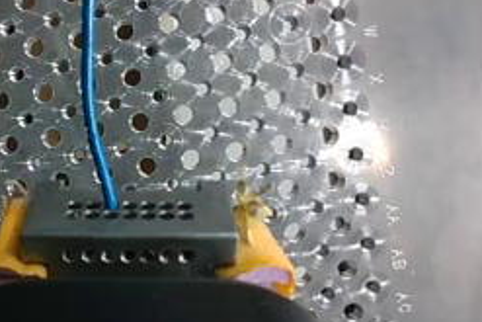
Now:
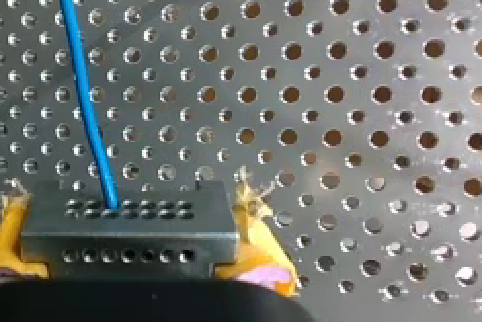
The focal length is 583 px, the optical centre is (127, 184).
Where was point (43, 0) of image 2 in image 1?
out of view
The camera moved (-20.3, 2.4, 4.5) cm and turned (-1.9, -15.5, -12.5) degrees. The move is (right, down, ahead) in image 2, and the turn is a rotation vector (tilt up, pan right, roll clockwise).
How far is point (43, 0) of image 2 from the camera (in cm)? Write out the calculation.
Match in image 1: out of view, so can't triangulate
Depth ≈ 31.7 cm
